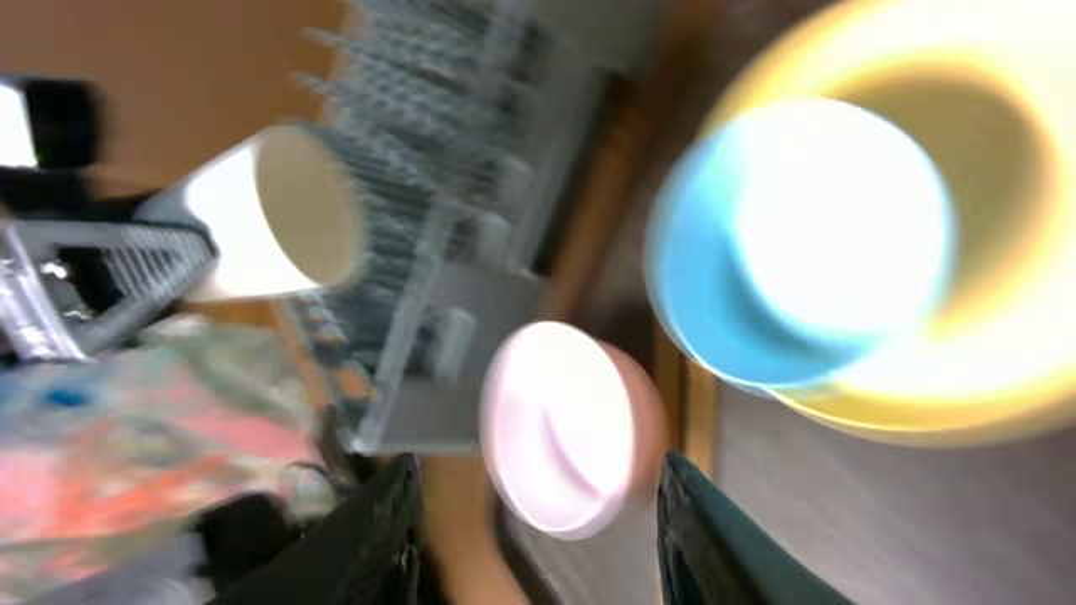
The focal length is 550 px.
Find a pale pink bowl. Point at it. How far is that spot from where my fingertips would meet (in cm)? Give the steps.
Where the fingertips would meet: at (532, 500), depth ≈ 9.5 cm
Pale pink bowl: at (574, 417), depth ≈ 35.8 cm
Forward = object depth − fingertip depth = 35.8 − 9.5 = 26.3 cm
Right of the fingertips ≈ 2.7 cm
Down from the fingertips ≈ 4.2 cm
Total distance = √(forward² + right² + down²) = √(26.3² + 2.7² + 4.2²) = 26.8 cm
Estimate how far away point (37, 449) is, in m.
0.853
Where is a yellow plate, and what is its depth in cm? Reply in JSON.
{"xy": [954, 66], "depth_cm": 21.8}
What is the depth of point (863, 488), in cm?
23.4
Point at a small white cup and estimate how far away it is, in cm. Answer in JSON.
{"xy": [271, 199], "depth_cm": 22.7}
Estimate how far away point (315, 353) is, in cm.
50.5
